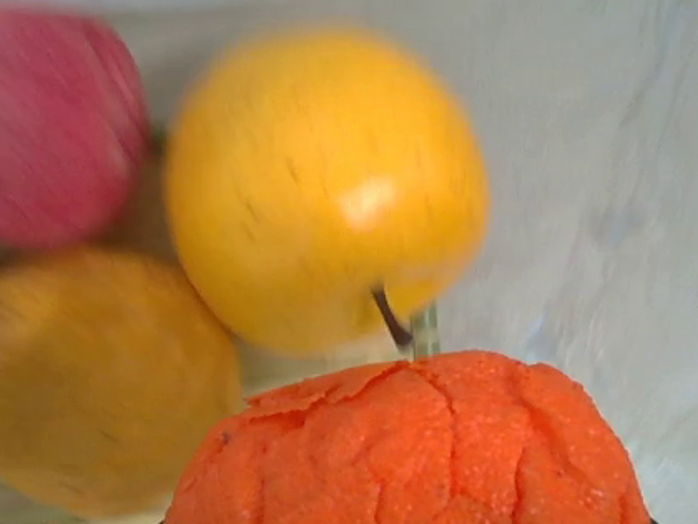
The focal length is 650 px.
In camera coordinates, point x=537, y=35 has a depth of 252 mm.
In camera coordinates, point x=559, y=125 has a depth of 244 mm.
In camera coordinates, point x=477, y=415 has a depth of 75 mm.
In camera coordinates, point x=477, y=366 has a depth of 82 mm.
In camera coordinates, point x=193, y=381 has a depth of 154 mm.
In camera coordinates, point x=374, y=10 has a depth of 243 mm.
